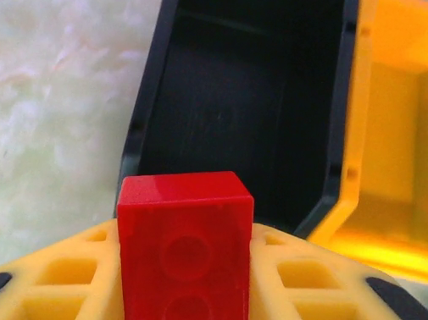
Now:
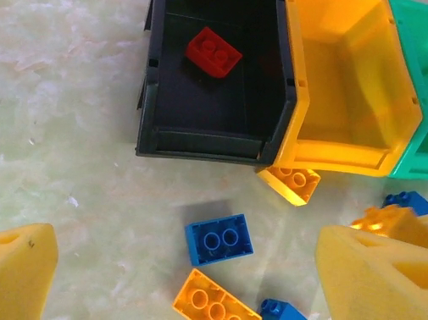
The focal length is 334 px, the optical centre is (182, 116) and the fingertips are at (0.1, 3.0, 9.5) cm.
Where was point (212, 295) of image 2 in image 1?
out of view
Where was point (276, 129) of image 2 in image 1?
[303, 223]
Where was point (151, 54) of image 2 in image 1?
[137, 110]
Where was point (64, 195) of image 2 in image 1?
[28, 249]
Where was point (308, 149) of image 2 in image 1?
[346, 247]
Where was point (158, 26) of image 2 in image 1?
[155, 63]
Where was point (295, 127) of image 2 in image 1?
[329, 226]
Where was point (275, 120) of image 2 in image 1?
[302, 211]
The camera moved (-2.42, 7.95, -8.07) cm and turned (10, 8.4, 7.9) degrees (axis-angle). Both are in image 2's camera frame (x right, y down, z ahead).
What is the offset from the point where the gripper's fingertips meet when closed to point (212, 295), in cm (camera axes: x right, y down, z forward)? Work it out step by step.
Match in image 1: out of view, so can't triangulate
Estimated depth ≈ 25.2 cm
Right of the camera ≈ 2.3 cm
Down from the camera ≈ 13.7 cm
Offset = (right, down, depth) - fingertips = (2.3, 13.7, 25.2) - (0.1, 3.0, 9.5) = (2.2, 10.7, 15.7) cm
Would closing now pinch that exact spot? no
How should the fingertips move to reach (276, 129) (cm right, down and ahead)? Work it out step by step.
Match in image 1: (303, 223)
Lens distortion: small
Without the rotation = (303, 223) rotated by (-10, -8.4, -7.9) degrees = (274, 270)
Shift in y = 270 - 129 = 141 px
Pixels from centre = 270 - 116 = 154 px
Depth = (focal length · move down - pixels from centre · move ahead) / shift = (334 · 7.95 - 154 · (-8.07)) / 141 = (2655.3 - (-1242.78)) / 141 = 3898.08 / 141 = 27.6 cm
Right of the camera = (x - centre x) · depth / focal length = (276 - 182) · 27.6 / 334 = 7.8 cm
Down from the camera = (y - centre y) · depth / focal length = (129 - 116) · 27.6 / 334 = 1.1 cm
Offset = (right, down, depth) - fingertips = (7.8, 1.1, 27.6) - (0.1, 3.0, 9.5) = (7.7, -1.9, 18.1) cm
Would closing now pinch that exact spot? no
